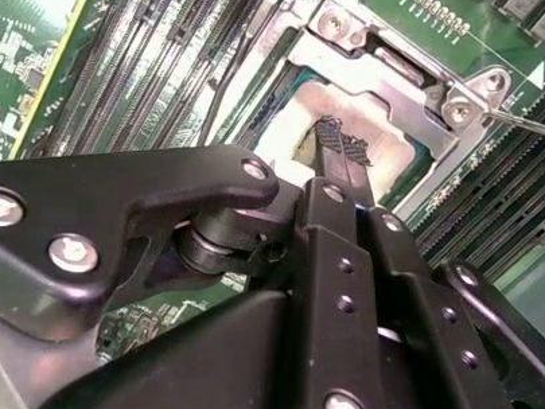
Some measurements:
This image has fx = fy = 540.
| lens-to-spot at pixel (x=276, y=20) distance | 15.0 centimeters |
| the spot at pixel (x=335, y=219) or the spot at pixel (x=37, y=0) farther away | the spot at pixel (x=37, y=0) |
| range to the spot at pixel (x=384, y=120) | 15.8 centimeters |
